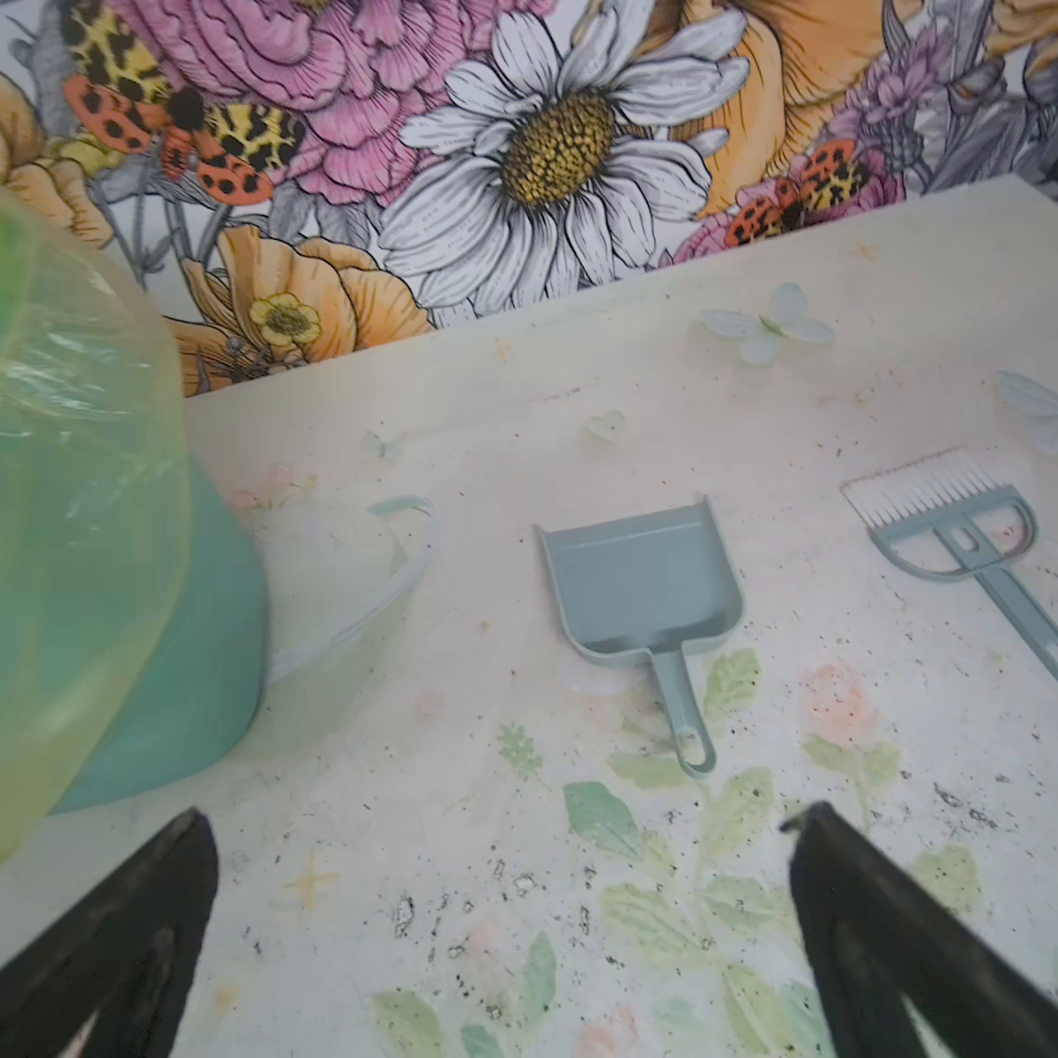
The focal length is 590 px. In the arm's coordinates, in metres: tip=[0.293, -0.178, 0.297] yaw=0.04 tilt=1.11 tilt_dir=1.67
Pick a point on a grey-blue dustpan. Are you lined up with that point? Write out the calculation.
Grey-blue dustpan: pixel (643, 575)
Going straight down, the gripper lands at: (561, 945)
Error right in the picture ≈ 0.071 m
Error up in the picture ≈ 0.206 m
Picture right, in the arm's axes = (cos(yaw), sin(yaw)) = (cos(0.04), sin(0.04)) = (0.999, 0.040)
Picture up, in the arm's axes = (-sin(yaw), cos(yaw)) = (-0.040, 0.999)
Move = error right × picture right + error up × picture up = 0.071 × (0.999, 0.040) + 0.206 × (-0.040, 0.999) = (0.063, 0.209) m
Target = tip + move = (0.293, -0.178) + (0.063, 0.209) = (0.356, 0.031) m
Length of the move = √(0.063² + 0.209²) = 0.218 m
Lined up (within 0.02 m)? 0.218 ≥ 0.02, so no
